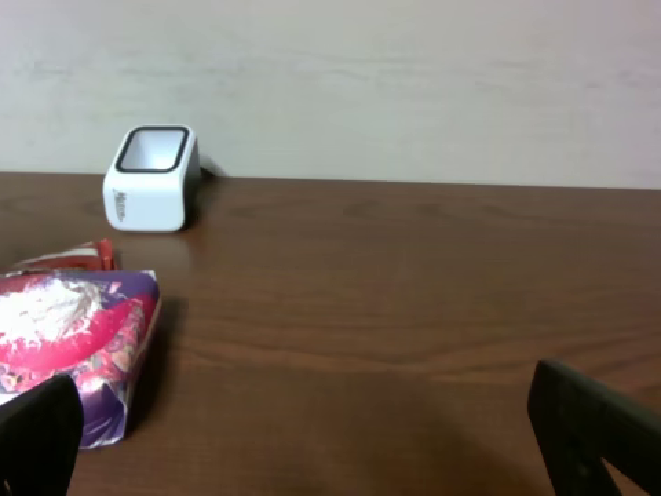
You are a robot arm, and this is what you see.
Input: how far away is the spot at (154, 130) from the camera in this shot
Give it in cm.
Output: 50.9 cm
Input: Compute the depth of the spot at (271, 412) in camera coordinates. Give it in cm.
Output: 28.9 cm
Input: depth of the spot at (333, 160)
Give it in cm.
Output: 59.8 cm
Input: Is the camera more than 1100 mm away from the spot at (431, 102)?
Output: no
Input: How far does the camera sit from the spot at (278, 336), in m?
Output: 0.349 m
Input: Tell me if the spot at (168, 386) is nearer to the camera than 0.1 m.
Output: no
